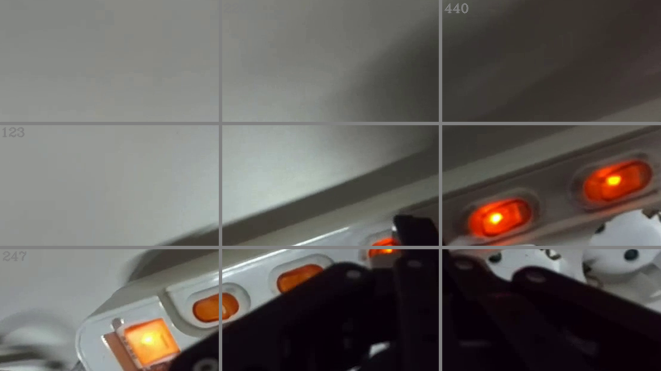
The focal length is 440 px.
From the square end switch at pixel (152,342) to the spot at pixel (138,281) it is 34 mm.
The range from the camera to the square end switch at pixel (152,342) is 202 mm.
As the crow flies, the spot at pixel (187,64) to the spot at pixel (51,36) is 65 mm.
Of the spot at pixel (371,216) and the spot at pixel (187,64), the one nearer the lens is the spot at pixel (371,216).
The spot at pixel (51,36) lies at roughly 207 mm from the camera.
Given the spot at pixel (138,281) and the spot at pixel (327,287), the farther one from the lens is the spot at pixel (138,281).
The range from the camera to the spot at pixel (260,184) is 214 mm.
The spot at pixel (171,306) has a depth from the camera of 194 mm.
